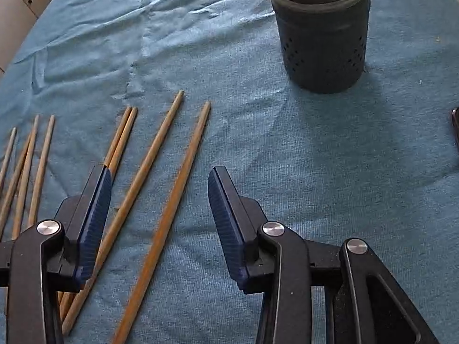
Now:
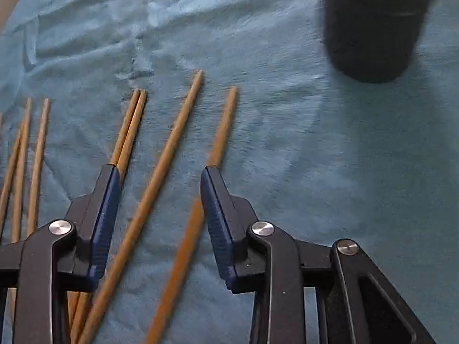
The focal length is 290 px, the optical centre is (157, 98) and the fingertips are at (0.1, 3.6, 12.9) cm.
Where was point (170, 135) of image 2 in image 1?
[154, 141]
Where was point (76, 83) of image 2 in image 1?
[79, 103]
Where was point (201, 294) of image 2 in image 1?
[174, 270]
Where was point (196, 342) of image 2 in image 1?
[170, 315]
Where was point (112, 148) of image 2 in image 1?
[105, 153]
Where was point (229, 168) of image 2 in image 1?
[200, 165]
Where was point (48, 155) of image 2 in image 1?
[51, 161]
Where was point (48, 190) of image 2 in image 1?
[49, 190]
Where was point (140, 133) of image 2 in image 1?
[130, 141]
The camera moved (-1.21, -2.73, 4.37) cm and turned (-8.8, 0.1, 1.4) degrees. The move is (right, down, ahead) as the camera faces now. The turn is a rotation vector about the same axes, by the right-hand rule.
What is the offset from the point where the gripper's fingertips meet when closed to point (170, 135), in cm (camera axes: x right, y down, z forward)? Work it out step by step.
In image 1: (154, 141)
Lens distortion: small
Without the rotation = (154, 141) rotated by (8.8, -0.1, -1.4) degrees = (154, 96)
Disparity in y = 96 − 135 = -39 px
Pixels from centre = 96 − 98 = -2 px
Depth = (focal length × move down − pixels from centre × move ahead) ÷ disparity = (290 × (-2.73) − (-2) × 4.37) ÷ (-39) = (-791.7 − (-8.74)) ÷ (-39) = -782.96 ÷ (-39) = 20.1 cm
Right of the camera = (x − centre x) × depth ÷ focal length = (170 − 157) × 20.1 ÷ 290 = 0.9 cm
Down from the camera = (y − centre y) × depth ÷ focal length = (135 − 98) × 20.1 ÷ 290 = 2.6 cm
Offset = (right, down, depth) − fingertips = (0.9, 2.6, 20.1) − (0.1, 3.6, 12.9) = (0.8, -1.0, 7.2) cm
If I closed now, would that point be between the fingertips? no
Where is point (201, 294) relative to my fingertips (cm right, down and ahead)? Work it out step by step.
In image 1: (174, 270)
Lens distortion: too large to triangulate
Depth by eye ≈ 14.2 cm
Right of the camera ≈ 2.6 cm
Down from the camera ≈ 11.7 cm
Offset = (right, down, depth) − fingertips = (2.6, 11.7, 14.2) − (0.1, 3.6, 12.9) = (2.5, 8.1, 1.3) cm
If I closed now, would that point be between the fingertips? no
